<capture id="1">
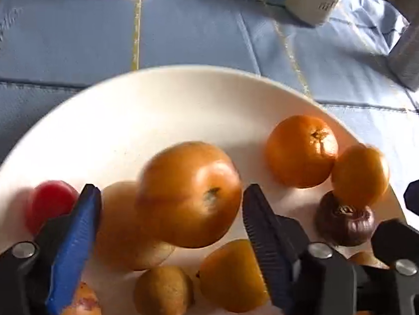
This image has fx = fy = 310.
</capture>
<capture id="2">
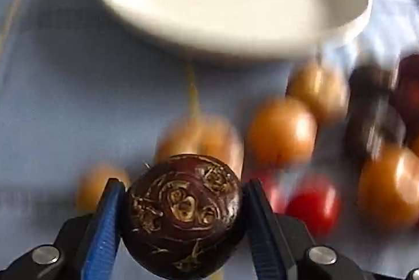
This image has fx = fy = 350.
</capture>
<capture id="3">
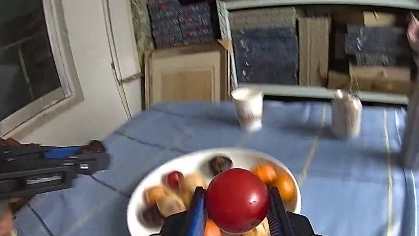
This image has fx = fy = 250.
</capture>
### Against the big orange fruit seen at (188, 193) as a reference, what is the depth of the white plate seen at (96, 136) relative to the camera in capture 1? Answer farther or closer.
Farther.

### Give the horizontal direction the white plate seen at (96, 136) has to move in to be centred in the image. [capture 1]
Right.

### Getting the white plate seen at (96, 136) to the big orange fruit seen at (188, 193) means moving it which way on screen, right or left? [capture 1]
Right.

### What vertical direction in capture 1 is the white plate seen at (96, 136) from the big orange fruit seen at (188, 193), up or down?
Up.

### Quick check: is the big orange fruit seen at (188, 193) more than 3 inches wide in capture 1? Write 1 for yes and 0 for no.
0

